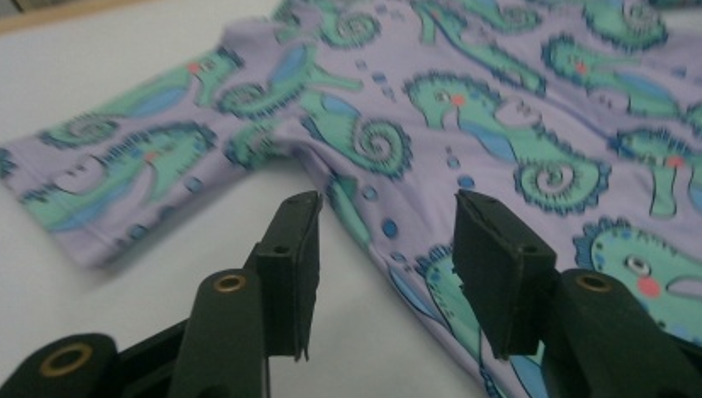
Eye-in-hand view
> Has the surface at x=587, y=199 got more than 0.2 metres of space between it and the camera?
no
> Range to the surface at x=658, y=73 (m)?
0.231 metres
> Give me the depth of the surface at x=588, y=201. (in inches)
6.6 inches
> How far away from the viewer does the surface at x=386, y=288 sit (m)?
0.145 metres
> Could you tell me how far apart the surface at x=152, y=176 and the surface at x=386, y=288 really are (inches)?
5.1 inches
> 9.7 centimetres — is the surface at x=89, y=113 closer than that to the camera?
no
